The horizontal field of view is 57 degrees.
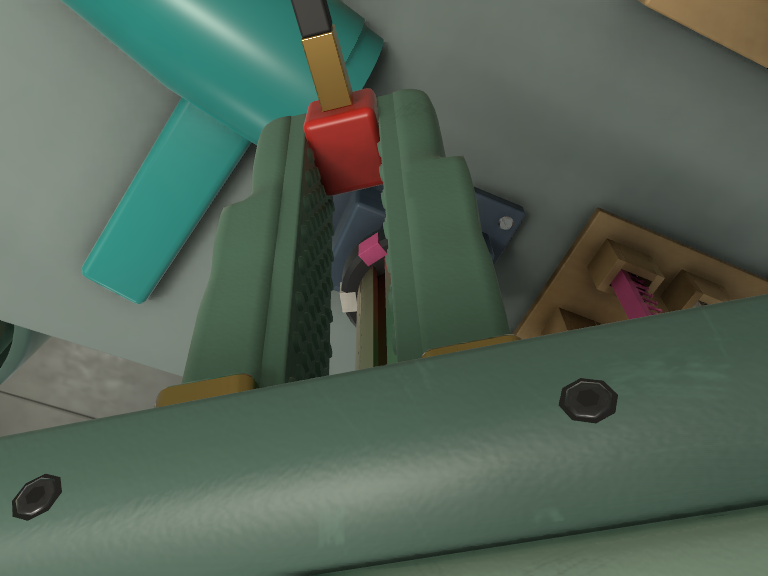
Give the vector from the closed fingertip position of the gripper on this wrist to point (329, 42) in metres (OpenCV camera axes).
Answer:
(-0.004, -0.015, -0.020)

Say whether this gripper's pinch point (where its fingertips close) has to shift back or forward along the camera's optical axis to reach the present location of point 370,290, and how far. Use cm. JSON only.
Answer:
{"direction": "forward", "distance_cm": 13.2}

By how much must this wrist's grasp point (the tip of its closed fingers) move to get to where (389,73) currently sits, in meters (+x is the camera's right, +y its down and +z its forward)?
(0.009, -0.062, 0.154)

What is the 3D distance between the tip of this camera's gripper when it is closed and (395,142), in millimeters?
25

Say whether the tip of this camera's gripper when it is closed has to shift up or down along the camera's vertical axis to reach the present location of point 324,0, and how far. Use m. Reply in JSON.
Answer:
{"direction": "up", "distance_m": 0.021}

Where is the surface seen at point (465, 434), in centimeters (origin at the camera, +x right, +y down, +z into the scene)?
(0.7, 1.2, 6.0)

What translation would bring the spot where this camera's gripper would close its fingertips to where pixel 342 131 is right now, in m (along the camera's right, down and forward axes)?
(-0.002, 0.000, -0.015)

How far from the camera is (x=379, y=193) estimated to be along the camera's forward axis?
1.053ft

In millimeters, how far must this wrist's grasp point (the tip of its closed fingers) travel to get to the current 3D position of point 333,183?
14

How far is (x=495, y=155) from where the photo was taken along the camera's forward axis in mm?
325

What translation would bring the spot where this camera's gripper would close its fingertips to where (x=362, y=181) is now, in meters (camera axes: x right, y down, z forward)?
(0.002, 0.009, -0.010)

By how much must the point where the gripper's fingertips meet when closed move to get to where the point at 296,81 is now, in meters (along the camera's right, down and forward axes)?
(-0.027, -0.049, 0.122)

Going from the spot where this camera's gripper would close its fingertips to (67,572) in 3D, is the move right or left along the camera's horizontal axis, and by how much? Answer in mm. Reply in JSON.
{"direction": "left", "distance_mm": 20}

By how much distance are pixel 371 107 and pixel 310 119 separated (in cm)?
1.2

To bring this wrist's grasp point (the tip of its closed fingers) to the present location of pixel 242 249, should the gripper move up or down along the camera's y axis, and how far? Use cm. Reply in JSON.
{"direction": "down", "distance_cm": 2.4}

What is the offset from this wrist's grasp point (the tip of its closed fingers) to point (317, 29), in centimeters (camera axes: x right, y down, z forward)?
(-0.6, -1.7, -2.1)

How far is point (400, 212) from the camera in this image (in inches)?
4.34

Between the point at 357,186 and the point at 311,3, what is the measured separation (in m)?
0.034

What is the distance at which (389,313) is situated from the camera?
0.259 metres

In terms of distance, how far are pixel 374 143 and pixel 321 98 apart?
13 mm
